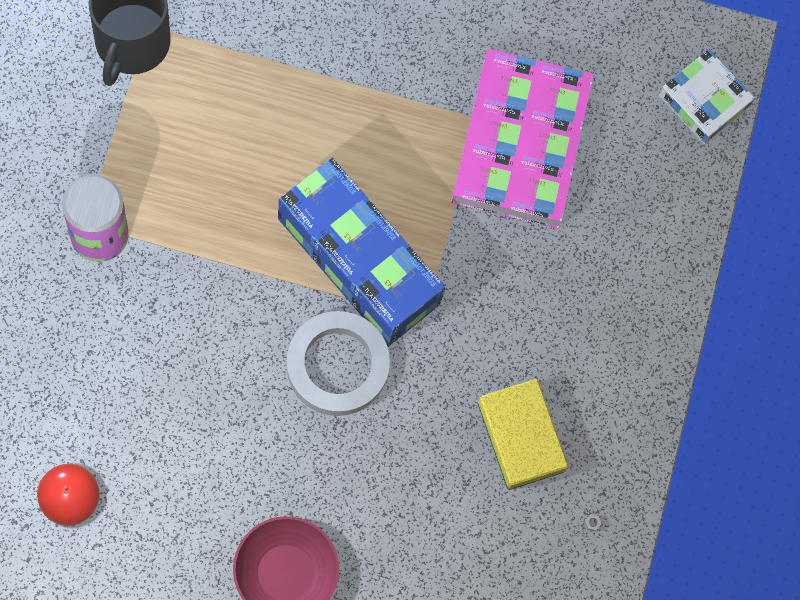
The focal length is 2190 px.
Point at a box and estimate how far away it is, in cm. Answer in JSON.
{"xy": [706, 96], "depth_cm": 256.3}
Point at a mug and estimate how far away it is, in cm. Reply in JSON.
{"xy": [130, 35], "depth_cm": 255.9}
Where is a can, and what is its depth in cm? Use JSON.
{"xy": [95, 217], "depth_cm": 237.5}
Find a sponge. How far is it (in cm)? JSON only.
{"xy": [522, 434], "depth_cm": 243.7}
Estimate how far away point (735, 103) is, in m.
2.563
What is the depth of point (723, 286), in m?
3.299
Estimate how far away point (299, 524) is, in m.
2.400
